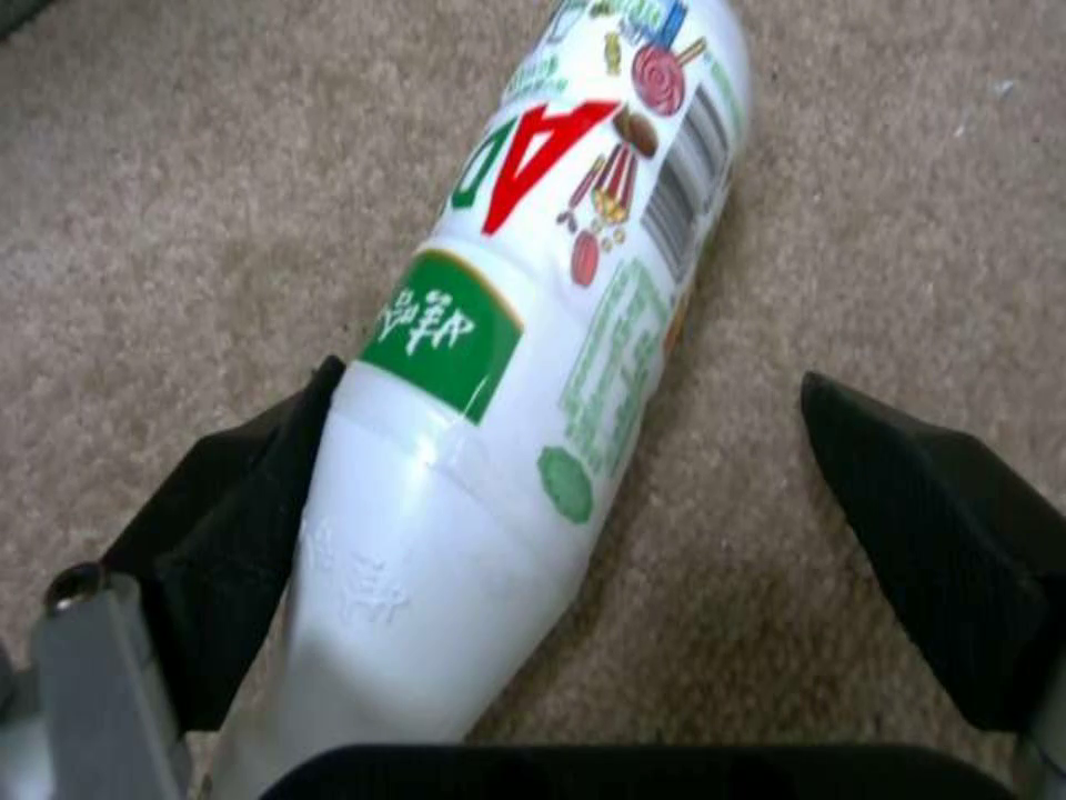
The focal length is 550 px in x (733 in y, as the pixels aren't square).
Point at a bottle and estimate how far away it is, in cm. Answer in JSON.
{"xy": [479, 437], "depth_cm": 9.2}
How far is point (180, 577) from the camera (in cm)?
7.1
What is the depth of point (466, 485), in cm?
9.0
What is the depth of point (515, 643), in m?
0.10
